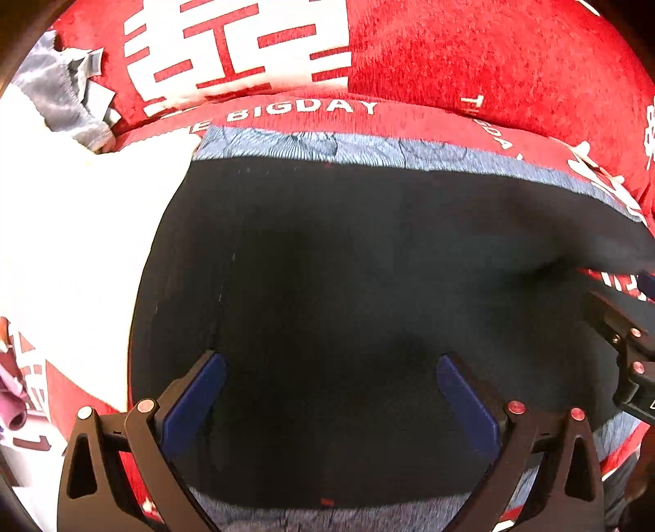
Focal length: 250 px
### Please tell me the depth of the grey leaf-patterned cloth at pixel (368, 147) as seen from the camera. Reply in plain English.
0.216 meters from the camera.

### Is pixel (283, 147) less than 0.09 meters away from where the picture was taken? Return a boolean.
false

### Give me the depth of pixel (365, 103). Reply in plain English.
Its depth is about 0.270 meters.

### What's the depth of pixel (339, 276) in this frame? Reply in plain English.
0.150 meters or so.

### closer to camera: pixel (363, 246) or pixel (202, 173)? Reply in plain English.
It looks like pixel (363, 246) is nearer.

